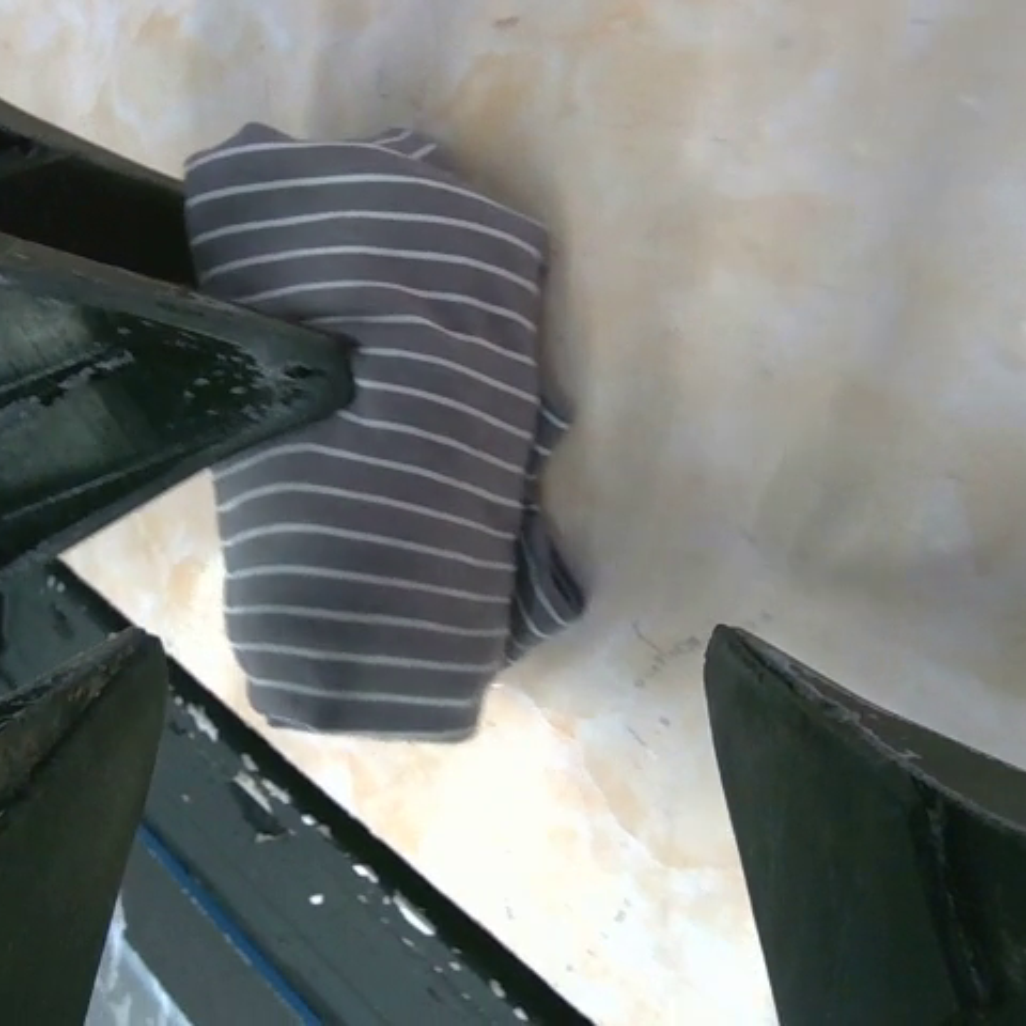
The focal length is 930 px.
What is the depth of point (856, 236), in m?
0.140
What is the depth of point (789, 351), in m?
0.149
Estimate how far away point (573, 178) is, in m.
0.169
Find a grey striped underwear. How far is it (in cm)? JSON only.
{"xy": [402, 586], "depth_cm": 15.6}
